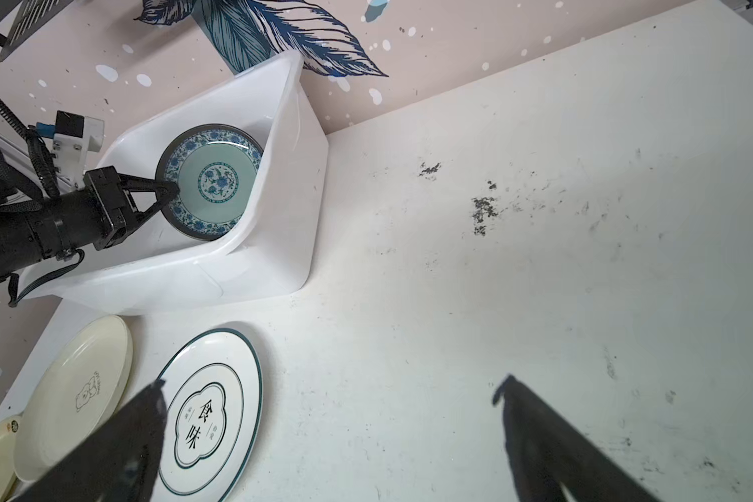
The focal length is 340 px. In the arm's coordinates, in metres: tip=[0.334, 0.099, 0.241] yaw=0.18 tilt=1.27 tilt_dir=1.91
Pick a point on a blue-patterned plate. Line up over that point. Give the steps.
Blue-patterned plate: at (211, 159)
Where the gripper would land: (479, 488)
Offset right in the picture: about -0.236 m
Offset up in the picture: about 0.341 m
Picture right, in the arm's axes = (cos(yaw), sin(yaw)) = (cos(0.18), sin(0.18)) = (0.984, 0.179)
Picture up, in the arm's axes = (-sin(yaw), cos(yaw)) = (-0.179, 0.984)
Move = offset right * picture right + offset up * picture up = -0.236 * (0.984, 0.179) + 0.341 * (-0.179, 0.984) = (-0.293, 0.293) m
Goal = tip + move = (0.334, 0.099) + (-0.293, 0.293) = (0.041, 0.392) m
Length of the move = sqrt((-0.293)^2 + 0.293^2) = 0.414 m
Lined up before moving (within 0.02 m)? 0.414 >= 0.02, so no
